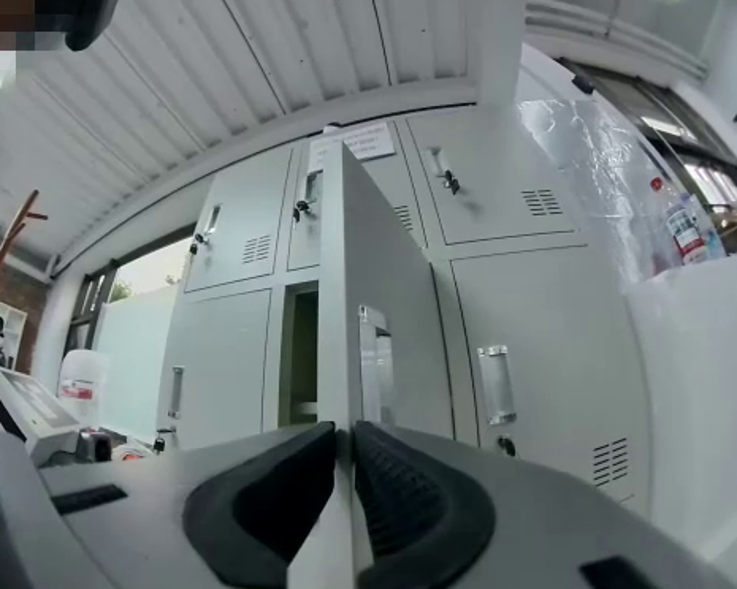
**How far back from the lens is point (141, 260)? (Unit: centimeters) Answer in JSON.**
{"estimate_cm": 193.6}

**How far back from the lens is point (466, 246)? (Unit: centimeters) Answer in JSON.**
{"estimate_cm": 38.6}

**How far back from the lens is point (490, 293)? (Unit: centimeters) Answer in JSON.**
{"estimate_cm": 34.8}

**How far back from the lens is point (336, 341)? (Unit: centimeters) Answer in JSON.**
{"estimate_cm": 12.1}

